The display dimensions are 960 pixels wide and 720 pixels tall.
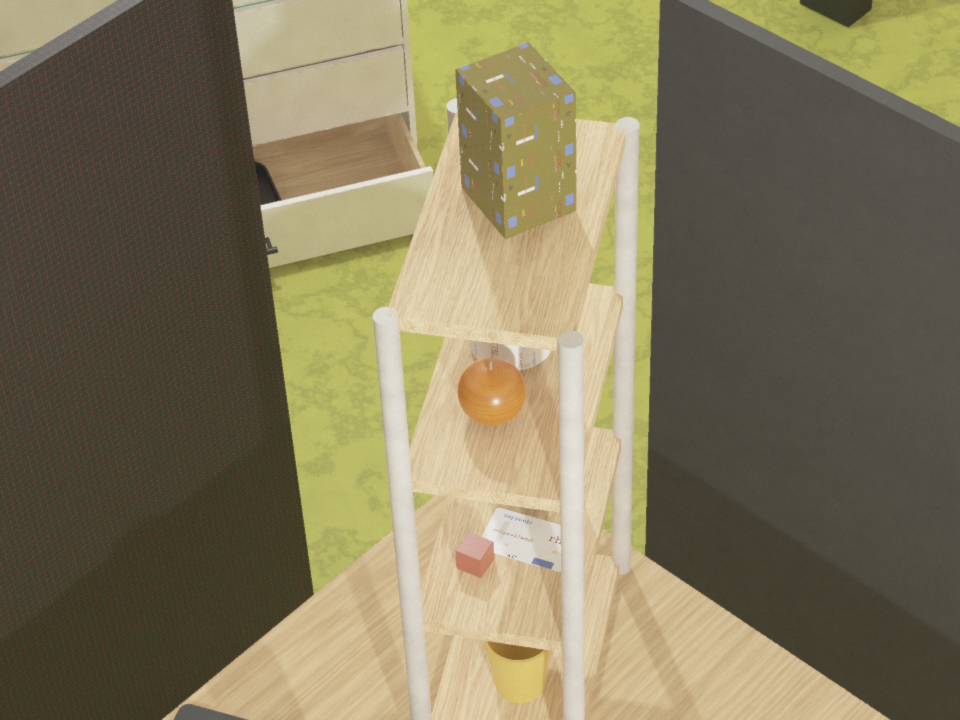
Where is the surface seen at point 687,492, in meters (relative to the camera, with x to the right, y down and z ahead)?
(0.258, 0.165, 2.860)

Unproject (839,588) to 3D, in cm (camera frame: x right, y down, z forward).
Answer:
(42.9, 27.3, 274.2)

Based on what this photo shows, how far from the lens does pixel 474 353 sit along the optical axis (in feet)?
6.77

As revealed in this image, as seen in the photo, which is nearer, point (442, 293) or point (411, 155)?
point (442, 293)

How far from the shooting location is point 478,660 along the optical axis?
2321mm

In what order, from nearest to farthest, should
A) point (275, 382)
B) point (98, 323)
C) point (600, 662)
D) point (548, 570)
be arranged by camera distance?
point (548, 570) → point (600, 662) → point (98, 323) → point (275, 382)

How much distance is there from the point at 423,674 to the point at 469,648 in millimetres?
177

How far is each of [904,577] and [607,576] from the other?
0.43 m

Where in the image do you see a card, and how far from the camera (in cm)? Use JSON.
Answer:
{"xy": [525, 539], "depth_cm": 217.4}

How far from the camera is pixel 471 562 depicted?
2134 mm

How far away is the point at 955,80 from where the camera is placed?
408.3 centimetres

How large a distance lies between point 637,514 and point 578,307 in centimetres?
160.1

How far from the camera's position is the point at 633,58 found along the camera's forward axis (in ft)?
13.64

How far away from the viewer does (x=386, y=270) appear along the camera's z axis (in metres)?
3.79

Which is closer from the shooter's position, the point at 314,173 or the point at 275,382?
the point at 275,382

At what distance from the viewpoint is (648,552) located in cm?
300.6

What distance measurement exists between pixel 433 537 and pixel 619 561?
205mm

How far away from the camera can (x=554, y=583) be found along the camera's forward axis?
2137mm
